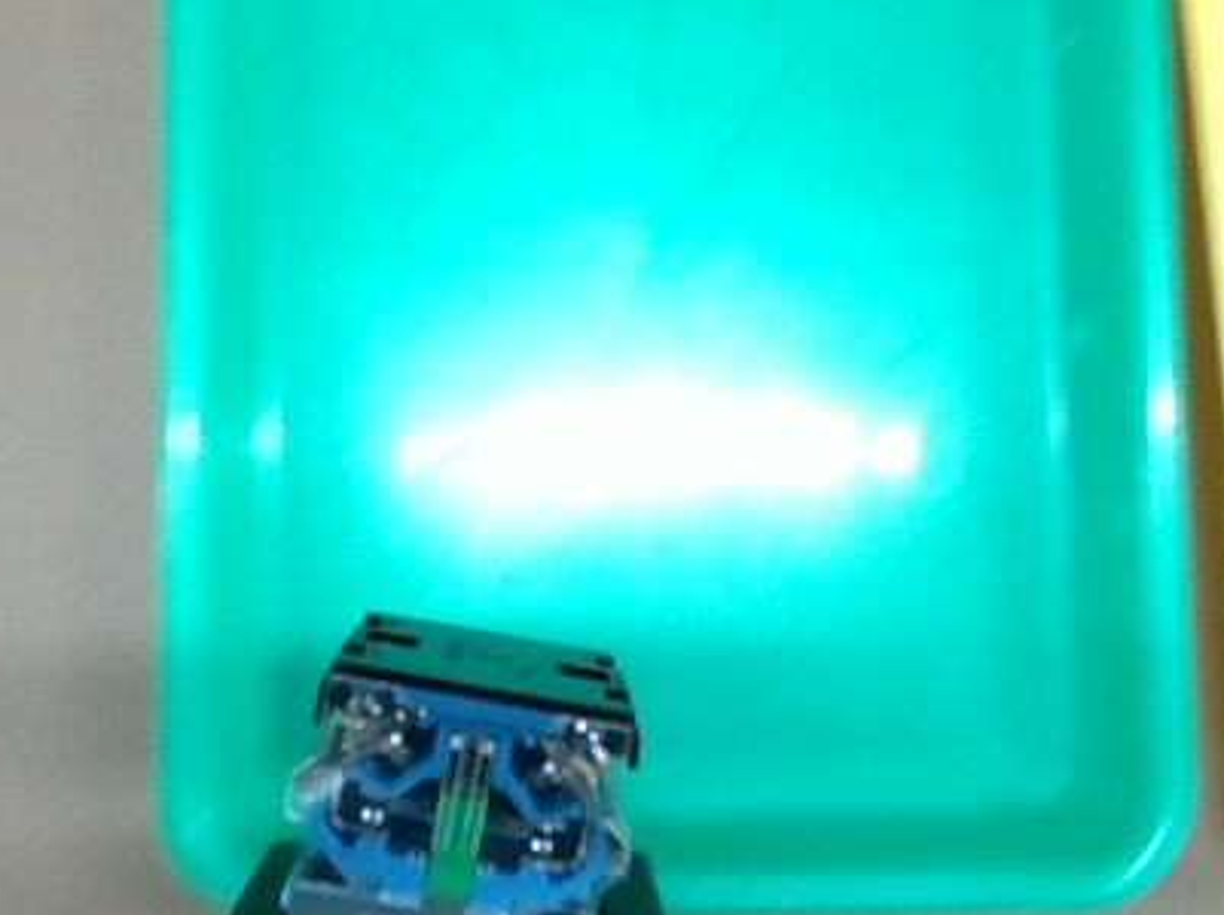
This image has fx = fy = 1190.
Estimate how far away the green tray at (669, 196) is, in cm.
29.1
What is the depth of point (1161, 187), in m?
0.290
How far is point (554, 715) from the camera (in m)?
0.143
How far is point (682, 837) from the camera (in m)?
0.299
